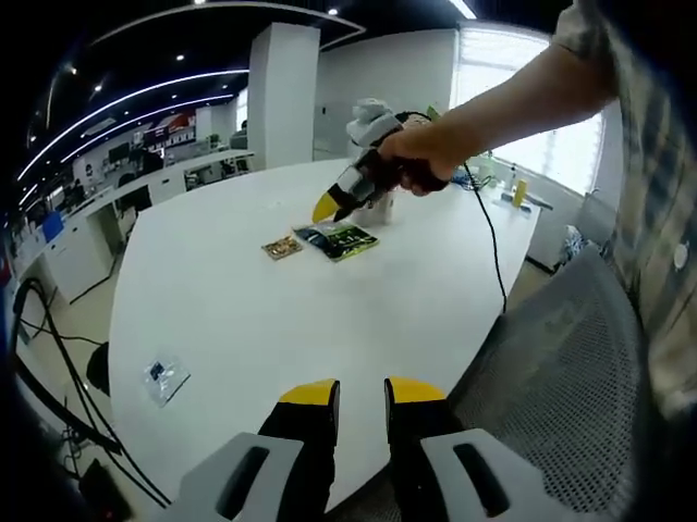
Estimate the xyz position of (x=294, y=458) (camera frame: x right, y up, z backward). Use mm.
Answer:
(-19, -53, -48)

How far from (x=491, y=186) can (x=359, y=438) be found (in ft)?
4.479

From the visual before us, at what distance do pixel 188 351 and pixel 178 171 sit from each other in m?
2.277

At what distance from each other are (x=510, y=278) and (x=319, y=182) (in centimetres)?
69.4

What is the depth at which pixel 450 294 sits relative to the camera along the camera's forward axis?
0.324 metres

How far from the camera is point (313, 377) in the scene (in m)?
0.208

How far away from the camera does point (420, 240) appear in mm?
454

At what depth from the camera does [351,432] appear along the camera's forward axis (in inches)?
6.50

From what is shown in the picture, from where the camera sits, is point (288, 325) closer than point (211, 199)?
Yes

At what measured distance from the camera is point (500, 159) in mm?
1728

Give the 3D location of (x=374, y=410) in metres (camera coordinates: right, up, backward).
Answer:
(0.014, -0.125, -0.184)

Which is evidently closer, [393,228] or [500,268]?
[500,268]

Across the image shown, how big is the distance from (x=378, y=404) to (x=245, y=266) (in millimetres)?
291

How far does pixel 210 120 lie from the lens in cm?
429.8

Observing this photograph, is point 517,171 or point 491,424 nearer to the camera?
point 491,424

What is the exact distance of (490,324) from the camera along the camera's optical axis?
0.901 ft

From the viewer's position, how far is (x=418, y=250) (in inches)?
16.63

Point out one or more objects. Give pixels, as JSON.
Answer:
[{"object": "small clear plastic packet", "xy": [163, 377]}]
